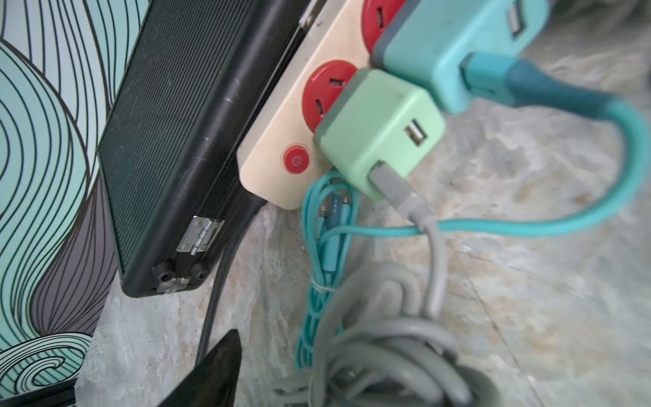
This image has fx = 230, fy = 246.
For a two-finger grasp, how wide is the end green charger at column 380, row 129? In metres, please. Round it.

0.04m

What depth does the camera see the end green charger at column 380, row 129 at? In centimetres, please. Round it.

9cm

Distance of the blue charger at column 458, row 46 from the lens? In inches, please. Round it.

3in

